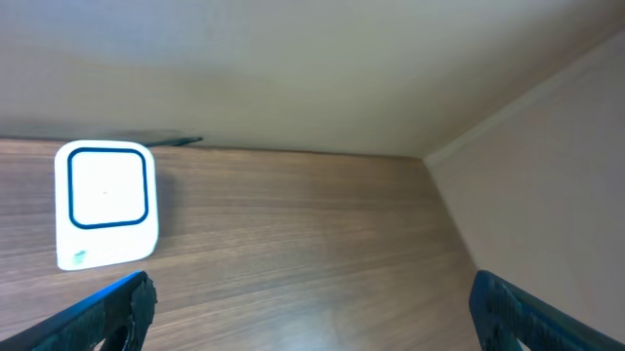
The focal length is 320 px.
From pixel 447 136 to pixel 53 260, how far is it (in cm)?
79.1

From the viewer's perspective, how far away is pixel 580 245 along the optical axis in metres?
0.628

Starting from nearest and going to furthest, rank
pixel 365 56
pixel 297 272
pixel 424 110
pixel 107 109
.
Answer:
1. pixel 107 109
2. pixel 365 56
3. pixel 297 272
4. pixel 424 110

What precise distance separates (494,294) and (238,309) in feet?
1.297

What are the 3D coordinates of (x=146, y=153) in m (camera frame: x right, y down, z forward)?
(-0.191, -0.026, 0.362)

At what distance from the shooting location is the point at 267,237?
496 millimetres

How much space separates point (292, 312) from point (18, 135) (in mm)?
422

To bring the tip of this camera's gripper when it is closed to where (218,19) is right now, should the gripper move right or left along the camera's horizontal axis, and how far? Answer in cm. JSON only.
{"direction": "left", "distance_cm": 10.0}

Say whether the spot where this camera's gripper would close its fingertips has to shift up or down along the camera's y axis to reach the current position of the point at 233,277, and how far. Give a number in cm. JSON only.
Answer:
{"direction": "down", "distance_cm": 10.6}

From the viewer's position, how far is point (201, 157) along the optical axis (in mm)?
501

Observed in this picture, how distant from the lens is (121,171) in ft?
1.120

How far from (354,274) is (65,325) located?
527mm

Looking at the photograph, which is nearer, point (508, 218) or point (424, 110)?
point (424, 110)

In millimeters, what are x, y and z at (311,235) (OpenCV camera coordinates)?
(-4, 102, 545)

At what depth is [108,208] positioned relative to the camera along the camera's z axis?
0.328m

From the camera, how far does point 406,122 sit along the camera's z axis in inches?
26.24

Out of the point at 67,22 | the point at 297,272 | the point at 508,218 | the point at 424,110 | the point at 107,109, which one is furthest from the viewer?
the point at 508,218

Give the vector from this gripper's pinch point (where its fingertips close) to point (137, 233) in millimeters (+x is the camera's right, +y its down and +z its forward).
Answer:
(-190, 28, 246)

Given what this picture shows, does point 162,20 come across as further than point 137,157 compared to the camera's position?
No

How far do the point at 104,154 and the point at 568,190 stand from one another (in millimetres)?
810

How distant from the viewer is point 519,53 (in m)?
0.558

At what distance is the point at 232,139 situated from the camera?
0.539 metres

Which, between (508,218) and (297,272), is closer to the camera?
(297,272)

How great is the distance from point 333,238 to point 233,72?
1.066ft

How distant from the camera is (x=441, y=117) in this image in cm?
68.9

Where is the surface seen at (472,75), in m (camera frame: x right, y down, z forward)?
(0.293, -0.186, 0.580)

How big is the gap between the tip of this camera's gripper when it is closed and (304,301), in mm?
413
